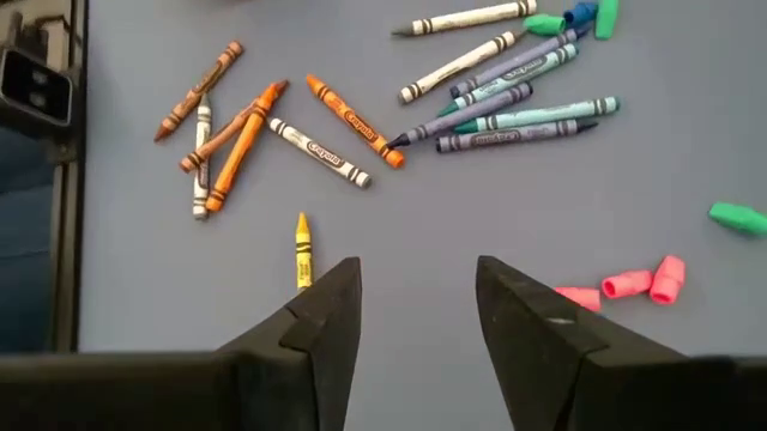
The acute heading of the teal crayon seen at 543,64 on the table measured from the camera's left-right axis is 24 degrees.
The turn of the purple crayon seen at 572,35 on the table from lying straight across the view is 23 degrees.
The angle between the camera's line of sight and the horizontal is 73 degrees.
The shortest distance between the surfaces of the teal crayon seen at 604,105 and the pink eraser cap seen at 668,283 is 8.2 cm.
